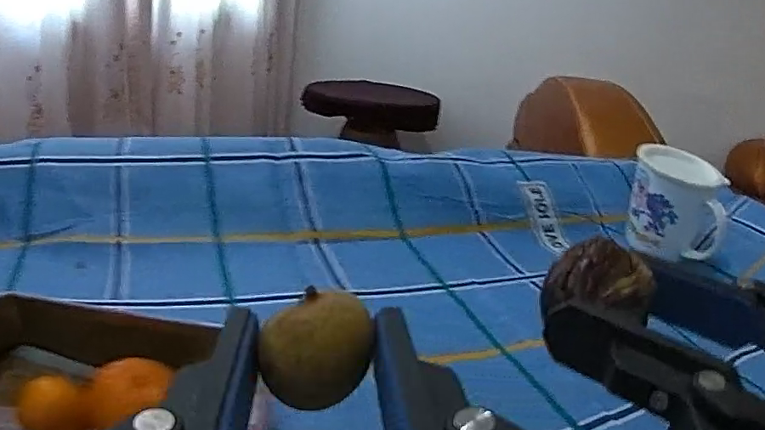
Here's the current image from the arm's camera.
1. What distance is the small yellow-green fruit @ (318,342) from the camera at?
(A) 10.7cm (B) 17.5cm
(A)
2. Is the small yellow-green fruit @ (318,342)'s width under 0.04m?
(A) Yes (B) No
(A)
